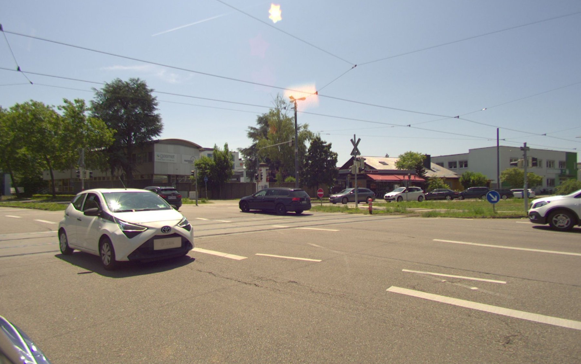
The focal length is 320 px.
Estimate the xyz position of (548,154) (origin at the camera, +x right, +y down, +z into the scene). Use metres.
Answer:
(55.65, -5.84, 71.99)

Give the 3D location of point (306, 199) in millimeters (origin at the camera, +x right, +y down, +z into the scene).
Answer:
(828, 880, 16933)

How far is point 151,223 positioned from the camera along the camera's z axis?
7.13 m

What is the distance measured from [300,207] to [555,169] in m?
80.5

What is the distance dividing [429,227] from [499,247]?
3693 millimetres

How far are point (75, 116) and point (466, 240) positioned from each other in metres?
44.6

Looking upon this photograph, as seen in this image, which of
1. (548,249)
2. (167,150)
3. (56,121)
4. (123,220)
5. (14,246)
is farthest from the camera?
(167,150)

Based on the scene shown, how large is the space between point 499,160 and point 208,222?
6624 cm

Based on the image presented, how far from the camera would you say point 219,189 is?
45716 mm

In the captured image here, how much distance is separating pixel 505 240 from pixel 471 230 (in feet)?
6.58

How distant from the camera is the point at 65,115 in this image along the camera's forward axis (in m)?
40.2

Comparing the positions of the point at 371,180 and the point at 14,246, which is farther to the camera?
the point at 371,180

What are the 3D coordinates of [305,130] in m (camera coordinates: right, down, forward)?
(2.01, -7.05, 45.20)

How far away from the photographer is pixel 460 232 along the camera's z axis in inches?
392

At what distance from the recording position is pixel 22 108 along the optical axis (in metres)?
45.4

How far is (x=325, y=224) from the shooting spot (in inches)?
507

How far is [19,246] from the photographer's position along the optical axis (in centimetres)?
841

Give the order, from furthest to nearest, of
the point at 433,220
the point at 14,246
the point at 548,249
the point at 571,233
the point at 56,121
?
the point at 56,121, the point at 433,220, the point at 571,233, the point at 14,246, the point at 548,249

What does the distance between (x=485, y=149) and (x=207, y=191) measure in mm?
55018

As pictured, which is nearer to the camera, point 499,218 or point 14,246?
point 14,246

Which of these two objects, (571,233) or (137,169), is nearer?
(571,233)

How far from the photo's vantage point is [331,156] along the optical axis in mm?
41967

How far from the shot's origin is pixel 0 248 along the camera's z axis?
822cm
